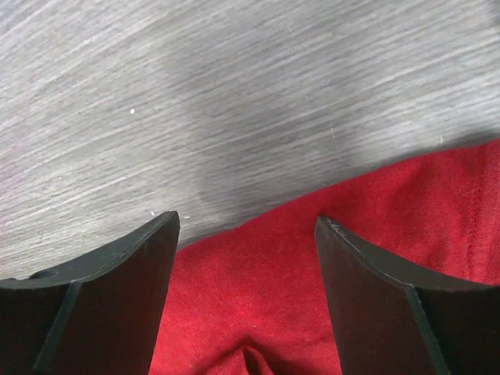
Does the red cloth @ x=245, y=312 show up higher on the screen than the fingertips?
no
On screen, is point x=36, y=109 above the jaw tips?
yes
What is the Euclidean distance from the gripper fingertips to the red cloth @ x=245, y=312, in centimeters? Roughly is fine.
6 centimeters
